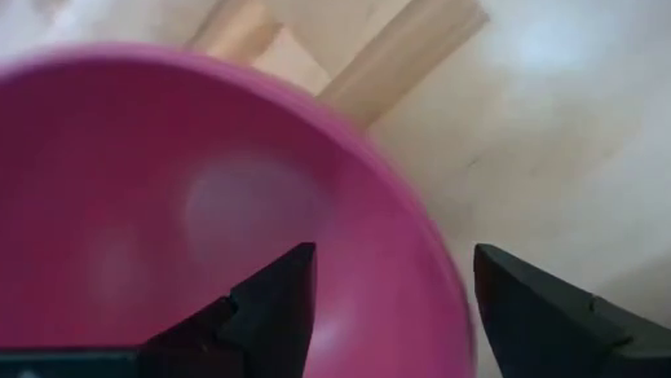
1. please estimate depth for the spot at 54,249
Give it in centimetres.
about 15.3 cm
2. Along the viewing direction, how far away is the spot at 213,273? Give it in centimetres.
about 18.1 cm
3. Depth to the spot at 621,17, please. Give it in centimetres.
about 12.5 cm
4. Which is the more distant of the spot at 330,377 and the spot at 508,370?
the spot at 330,377
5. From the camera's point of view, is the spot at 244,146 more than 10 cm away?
yes
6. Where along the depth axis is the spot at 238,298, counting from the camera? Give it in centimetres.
about 7.4 cm
